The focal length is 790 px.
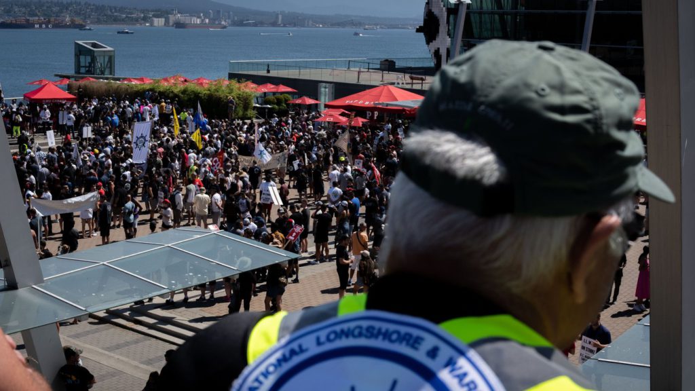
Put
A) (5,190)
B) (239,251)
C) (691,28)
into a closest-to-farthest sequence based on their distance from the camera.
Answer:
(691,28), (5,190), (239,251)

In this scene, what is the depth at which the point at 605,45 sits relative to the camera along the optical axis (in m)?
31.1

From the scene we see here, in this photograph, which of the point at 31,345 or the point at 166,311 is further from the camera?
the point at 166,311

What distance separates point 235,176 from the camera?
21578mm

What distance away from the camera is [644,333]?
7.18 m

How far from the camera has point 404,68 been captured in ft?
208

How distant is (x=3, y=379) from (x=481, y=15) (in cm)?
2464

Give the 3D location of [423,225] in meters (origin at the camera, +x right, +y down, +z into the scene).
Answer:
(0.11, 0.04, 1.12)

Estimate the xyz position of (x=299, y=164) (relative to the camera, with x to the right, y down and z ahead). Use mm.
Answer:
(-1545, -997, 25625)

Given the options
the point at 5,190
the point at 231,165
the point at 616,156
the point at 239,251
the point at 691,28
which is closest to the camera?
the point at 616,156

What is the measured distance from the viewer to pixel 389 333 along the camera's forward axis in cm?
103

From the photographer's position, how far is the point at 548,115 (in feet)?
3.37

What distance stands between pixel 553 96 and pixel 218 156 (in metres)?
25.8

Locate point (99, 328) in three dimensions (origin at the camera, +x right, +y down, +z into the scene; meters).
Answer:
(-4.85, 2.59, 15.51)

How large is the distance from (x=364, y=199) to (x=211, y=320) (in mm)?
7144

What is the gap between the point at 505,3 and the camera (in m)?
24.7

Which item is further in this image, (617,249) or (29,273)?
(29,273)

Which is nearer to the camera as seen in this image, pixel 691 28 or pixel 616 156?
pixel 616 156

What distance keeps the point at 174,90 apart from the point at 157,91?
4.25ft

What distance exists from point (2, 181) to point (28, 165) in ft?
53.4

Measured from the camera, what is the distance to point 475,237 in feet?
3.58

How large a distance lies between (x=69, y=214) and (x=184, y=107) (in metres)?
27.6

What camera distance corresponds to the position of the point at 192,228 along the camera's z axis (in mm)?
13078
